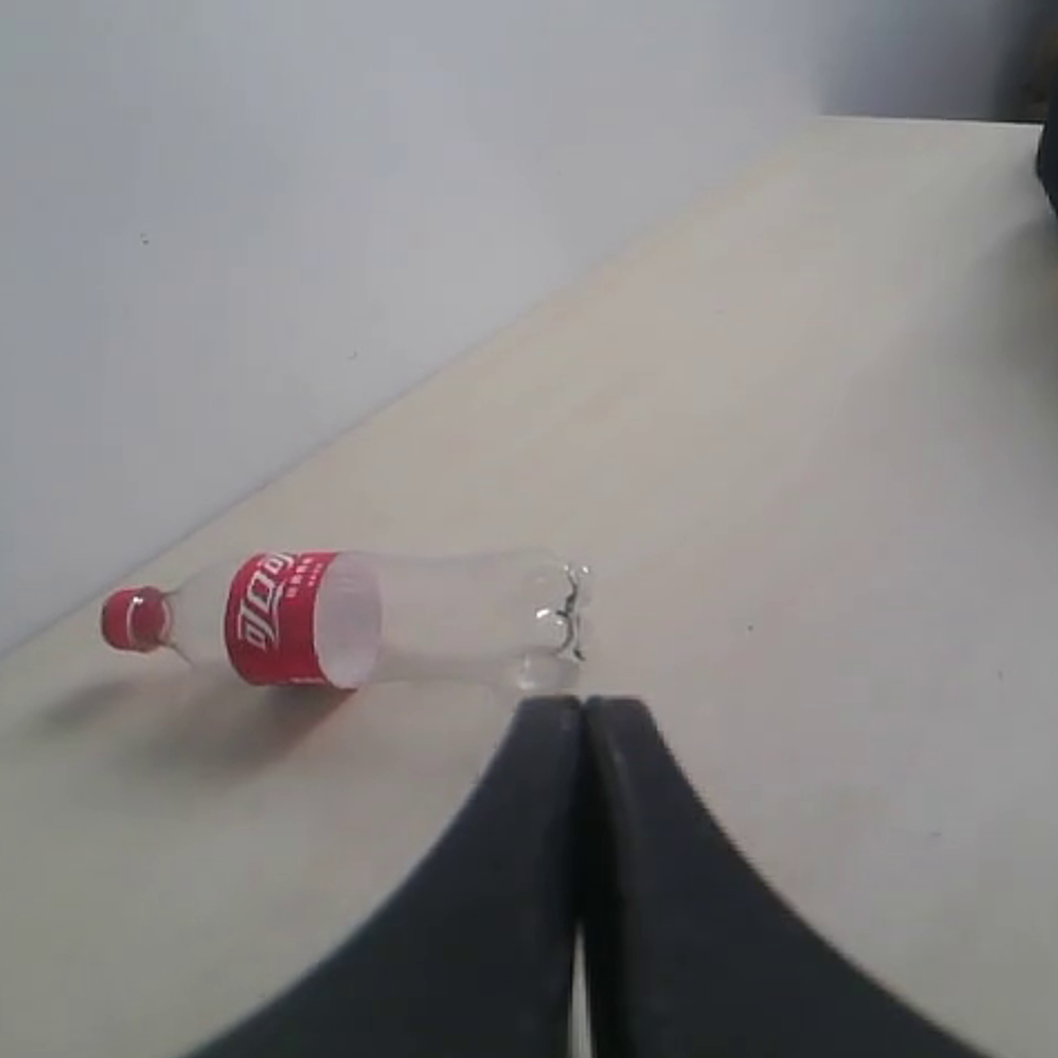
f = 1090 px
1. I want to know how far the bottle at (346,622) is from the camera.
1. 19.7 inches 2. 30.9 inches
1
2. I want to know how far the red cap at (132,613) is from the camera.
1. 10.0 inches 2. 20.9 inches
2
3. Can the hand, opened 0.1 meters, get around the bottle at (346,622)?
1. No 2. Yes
2
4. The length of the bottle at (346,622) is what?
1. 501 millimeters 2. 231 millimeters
2
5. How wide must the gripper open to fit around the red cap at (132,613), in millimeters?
30 millimeters
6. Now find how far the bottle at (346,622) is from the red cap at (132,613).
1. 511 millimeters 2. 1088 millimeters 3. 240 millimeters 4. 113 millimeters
4
